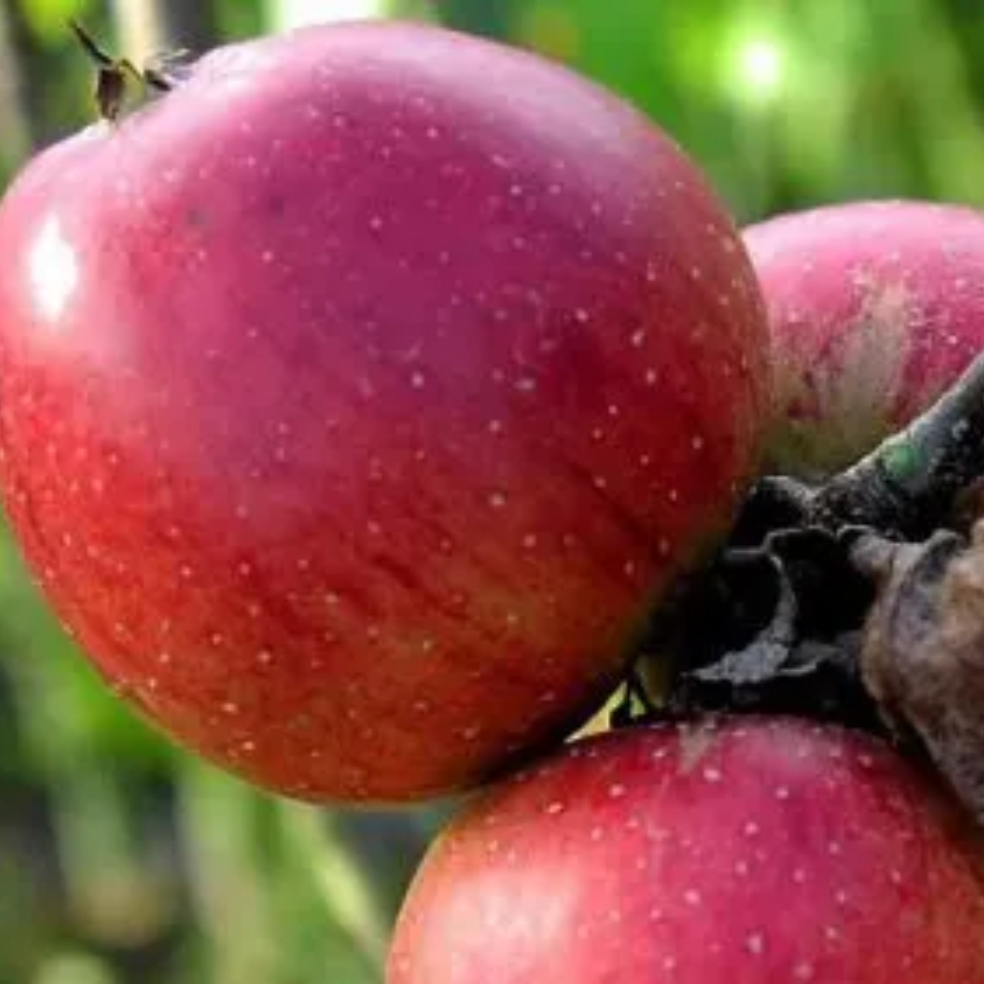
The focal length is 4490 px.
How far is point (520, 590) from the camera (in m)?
0.392
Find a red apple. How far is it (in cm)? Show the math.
Position in the image: (362, 400)
Endpoints: (5, 506), (754, 281)
Size in pixels = √((754 − 5)² + (506 − 281)²) = 782 px
Real size ≈ 6.8 cm
Distance = focal length × real size ÷ size in pixels = 4490 × 6.8 ÷ 782 = 39.0 cm
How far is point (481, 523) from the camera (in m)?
0.388
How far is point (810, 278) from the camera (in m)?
0.440
